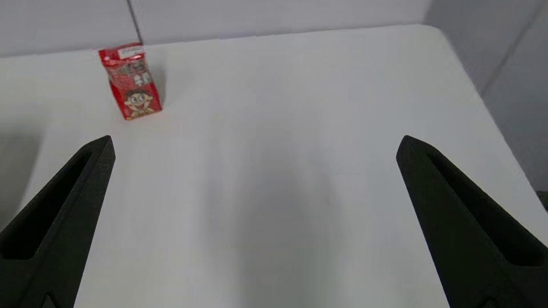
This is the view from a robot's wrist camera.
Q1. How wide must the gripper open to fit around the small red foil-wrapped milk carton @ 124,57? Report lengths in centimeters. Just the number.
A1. 4.5

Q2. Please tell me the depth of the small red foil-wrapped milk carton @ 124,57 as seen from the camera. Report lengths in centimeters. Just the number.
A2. 37.5

